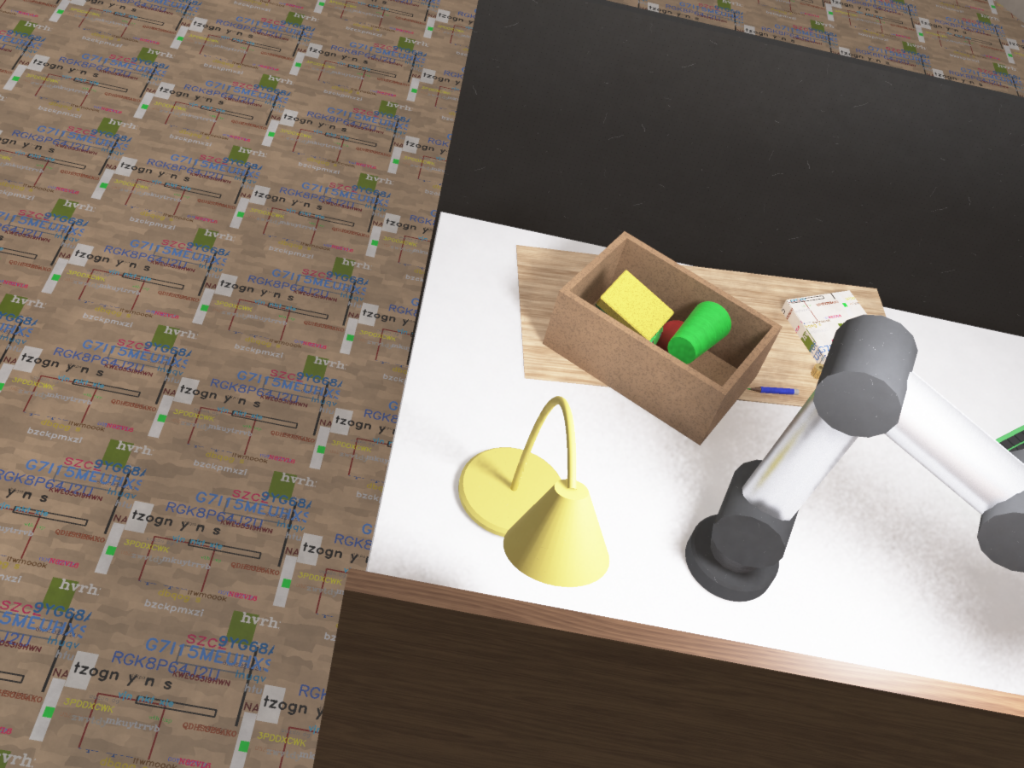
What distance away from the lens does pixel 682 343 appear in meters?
1.840

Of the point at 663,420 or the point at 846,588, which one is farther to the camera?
the point at 663,420

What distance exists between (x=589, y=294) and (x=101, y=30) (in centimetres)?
223.5

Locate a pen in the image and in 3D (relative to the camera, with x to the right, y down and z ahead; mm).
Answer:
[776, 390], at (430, 10, 1960)

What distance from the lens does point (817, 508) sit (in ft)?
5.992

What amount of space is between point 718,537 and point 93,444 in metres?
1.510

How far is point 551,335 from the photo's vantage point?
6.286 feet

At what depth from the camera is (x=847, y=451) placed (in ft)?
6.290

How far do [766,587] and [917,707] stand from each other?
0.698 meters

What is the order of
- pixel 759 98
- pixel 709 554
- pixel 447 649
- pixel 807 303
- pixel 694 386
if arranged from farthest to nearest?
1. pixel 759 98
2. pixel 807 303
3. pixel 694 386
4. pixel 709 554
5. pixel 447 649

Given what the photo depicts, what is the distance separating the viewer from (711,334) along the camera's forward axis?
186.3 centimetres

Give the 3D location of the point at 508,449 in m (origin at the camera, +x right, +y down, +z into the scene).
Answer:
(-0.006, 0.095, 1.759)

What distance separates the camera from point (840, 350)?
139.2cm

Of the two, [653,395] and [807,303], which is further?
[807,303]

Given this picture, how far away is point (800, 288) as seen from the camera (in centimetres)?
216.0

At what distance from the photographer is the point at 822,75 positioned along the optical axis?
2.222 meters

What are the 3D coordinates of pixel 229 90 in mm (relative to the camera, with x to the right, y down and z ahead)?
(-809, -841, 3459)

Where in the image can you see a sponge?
[634, 305]

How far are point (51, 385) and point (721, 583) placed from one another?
1656 millimetres
